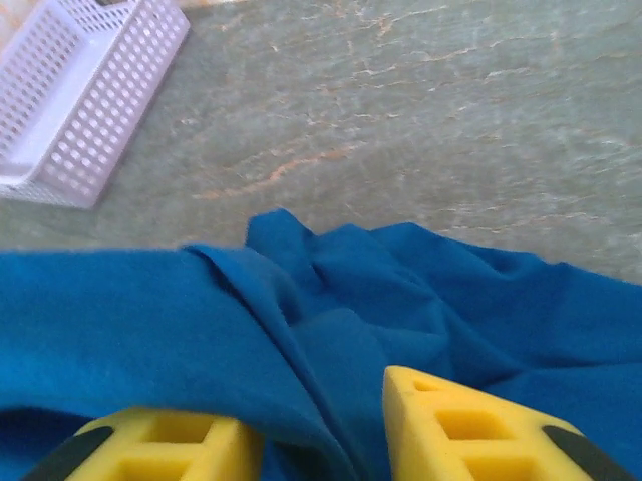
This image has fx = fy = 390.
<question>lateral offset of the blue cloth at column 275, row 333 from the gripper fingers?</question>
<answer>1.1 cm to the left</answer>
<question>Up or down, going by the wrist camera, to point the end effector at the blue cloth?</question>
<answer>up</answer>
